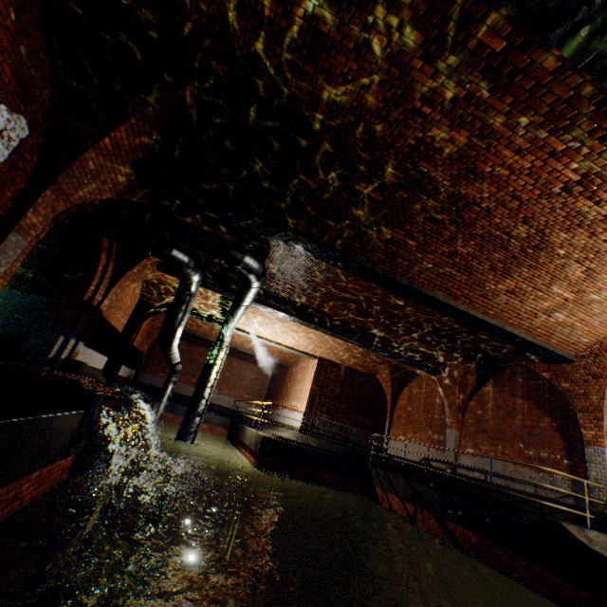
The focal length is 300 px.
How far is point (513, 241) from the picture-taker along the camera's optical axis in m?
5.70

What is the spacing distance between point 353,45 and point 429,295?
5.36 m

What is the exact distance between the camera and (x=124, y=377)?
1670cm

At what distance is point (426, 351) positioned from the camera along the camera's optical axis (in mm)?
11977

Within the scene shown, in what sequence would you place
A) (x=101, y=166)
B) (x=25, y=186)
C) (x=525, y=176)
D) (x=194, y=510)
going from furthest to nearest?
1. (x=194, y=510)
2. (x=101, y=166)
3. (x=25, y=186)
4. (x=525, y=176)

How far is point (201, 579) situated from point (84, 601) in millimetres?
3585

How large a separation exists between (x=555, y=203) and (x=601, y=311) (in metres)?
4.02

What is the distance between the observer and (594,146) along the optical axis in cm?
367

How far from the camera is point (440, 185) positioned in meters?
5.00

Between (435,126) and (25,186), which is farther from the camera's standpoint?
(25,186)

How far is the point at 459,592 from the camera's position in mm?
8047

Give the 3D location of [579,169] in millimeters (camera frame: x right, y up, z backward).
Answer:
(3662, 1777, -4020)

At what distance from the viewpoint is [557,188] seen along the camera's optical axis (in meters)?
4.43

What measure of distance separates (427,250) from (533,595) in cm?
743

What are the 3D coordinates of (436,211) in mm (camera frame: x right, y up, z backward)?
(2418, 1678, -5508)

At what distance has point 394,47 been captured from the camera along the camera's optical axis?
336 cm

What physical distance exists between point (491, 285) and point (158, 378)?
22472mm

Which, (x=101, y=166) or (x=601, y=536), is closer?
(x=101, y=166)

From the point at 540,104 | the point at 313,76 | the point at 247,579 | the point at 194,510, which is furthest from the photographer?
the point at 194,510

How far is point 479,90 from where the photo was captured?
3.49 metres

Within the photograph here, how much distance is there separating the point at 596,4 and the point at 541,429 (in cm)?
1106

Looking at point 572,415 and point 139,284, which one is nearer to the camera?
point 572,415

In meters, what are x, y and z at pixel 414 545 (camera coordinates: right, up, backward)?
(3.61, -7.85, -9.83)
